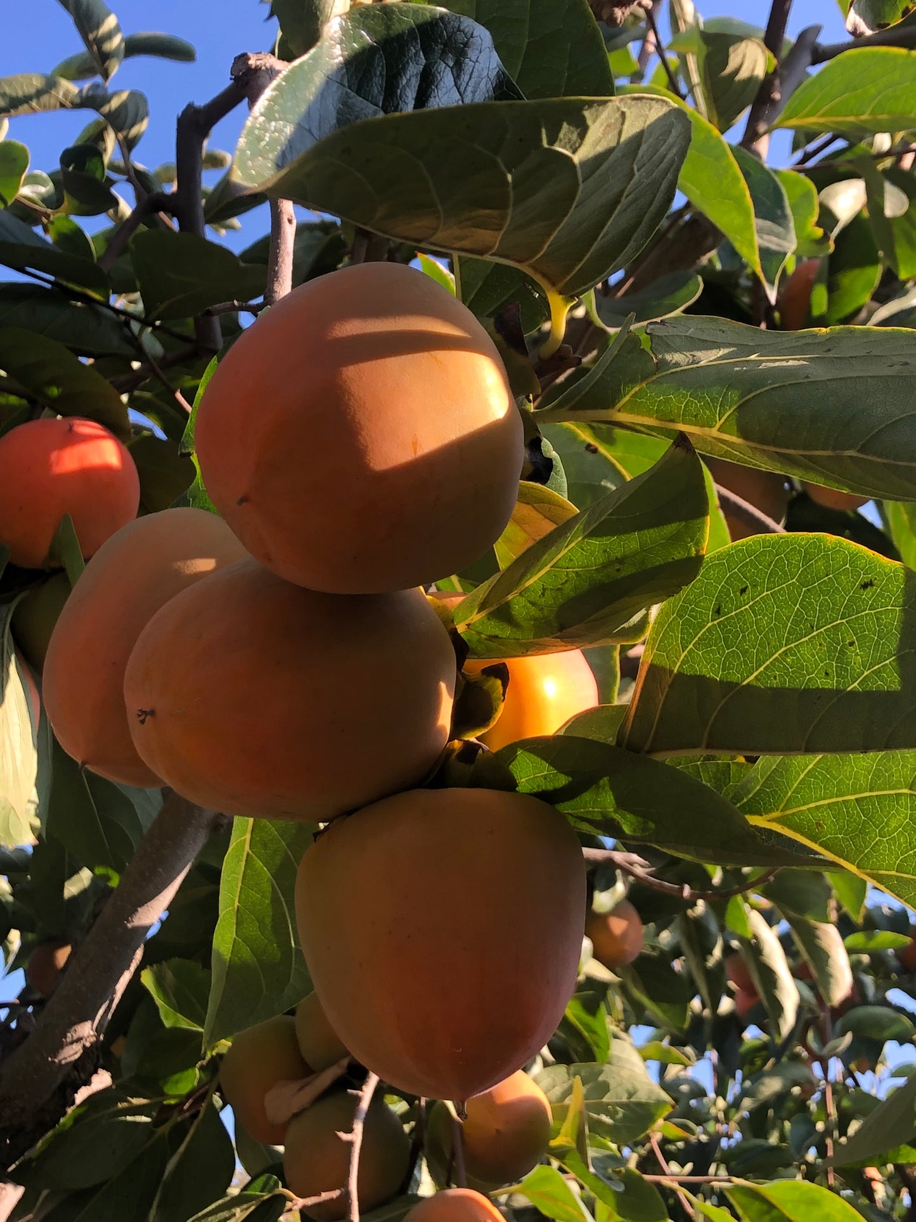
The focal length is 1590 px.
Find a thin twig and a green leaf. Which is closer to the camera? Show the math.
Thin twig: pixel (661, 885), depth ~ 69.9 cm
Green leaf: pixel (490, 167), depth ~ 33.2 cm
Compare the depths: 33.2 < 69.9
Answer: green leaf
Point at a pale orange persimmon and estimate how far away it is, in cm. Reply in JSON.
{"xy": [362, 434], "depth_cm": 31.9}
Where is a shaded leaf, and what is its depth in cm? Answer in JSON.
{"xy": [258, 929], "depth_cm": 46.3}
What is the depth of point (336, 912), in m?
0.361
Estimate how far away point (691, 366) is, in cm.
39.4
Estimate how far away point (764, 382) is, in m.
0.374
